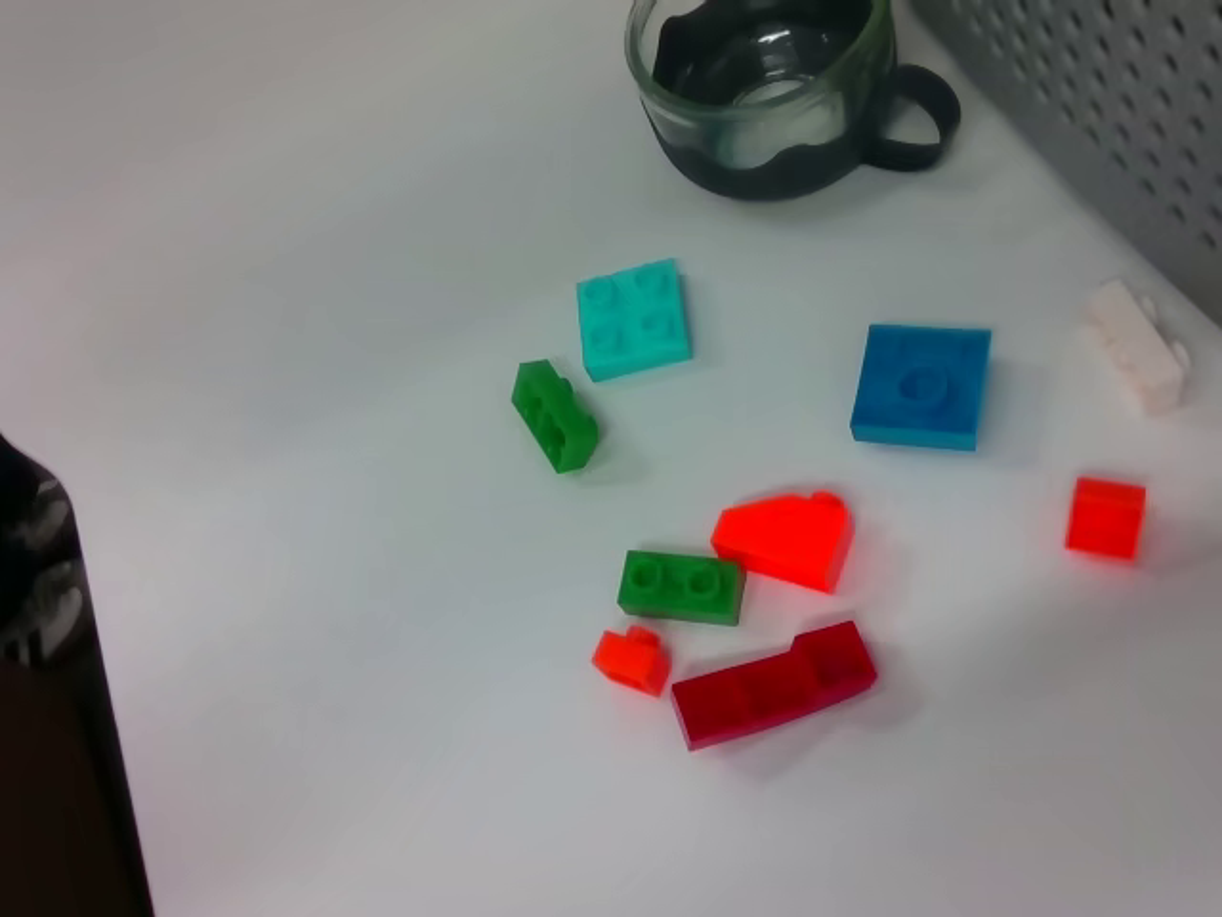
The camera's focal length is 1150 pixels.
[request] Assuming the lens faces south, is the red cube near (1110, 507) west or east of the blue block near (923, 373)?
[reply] West.
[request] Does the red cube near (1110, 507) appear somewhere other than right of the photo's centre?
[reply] No.
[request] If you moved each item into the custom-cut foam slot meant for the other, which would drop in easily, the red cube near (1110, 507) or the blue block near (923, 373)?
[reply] The red cube.
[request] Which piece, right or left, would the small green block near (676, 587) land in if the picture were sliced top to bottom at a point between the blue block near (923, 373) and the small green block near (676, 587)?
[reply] Left.
